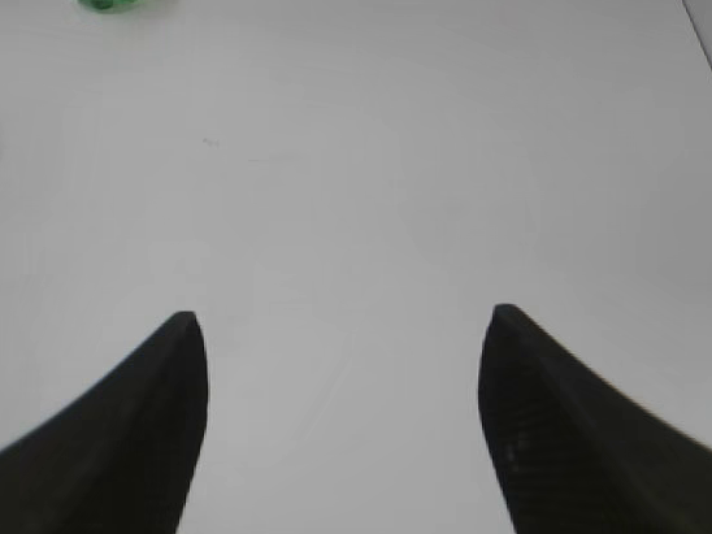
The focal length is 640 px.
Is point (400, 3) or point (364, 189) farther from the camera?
point (400, 3)

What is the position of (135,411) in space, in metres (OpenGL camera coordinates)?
(-0.029, -0.019, -0.086)

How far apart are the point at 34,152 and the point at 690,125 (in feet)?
1.626

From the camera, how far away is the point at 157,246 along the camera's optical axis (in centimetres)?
41.0

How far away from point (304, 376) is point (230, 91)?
25.3 cm

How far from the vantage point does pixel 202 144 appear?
1.525 ft

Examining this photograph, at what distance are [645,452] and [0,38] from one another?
596mm

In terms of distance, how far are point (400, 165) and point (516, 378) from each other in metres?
0.370

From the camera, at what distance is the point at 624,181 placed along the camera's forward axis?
0.463 metres

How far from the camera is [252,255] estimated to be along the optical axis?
1.344ft

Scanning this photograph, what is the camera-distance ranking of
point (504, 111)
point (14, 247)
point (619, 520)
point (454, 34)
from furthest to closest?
1. point (454, 34)
2. point (504, 111)
3. point (14, 247)
4. point (619, 520)

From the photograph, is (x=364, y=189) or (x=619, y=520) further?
(x=364, y=189)

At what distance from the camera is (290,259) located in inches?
16.10

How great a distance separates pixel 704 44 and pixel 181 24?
0.465m

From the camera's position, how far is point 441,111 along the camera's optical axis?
499mm

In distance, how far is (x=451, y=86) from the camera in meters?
0.516

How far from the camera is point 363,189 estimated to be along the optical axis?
0.447 metres

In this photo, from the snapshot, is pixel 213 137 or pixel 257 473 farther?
pixel 213 137

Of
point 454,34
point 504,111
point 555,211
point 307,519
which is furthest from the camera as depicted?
point 454,34

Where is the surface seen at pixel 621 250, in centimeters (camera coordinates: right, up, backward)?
(17.7, 1.1, -42.6)

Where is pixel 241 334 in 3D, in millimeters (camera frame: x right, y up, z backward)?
(-68, -39, -377)

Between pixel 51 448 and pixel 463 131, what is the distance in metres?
0.444

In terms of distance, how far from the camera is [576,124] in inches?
19.56
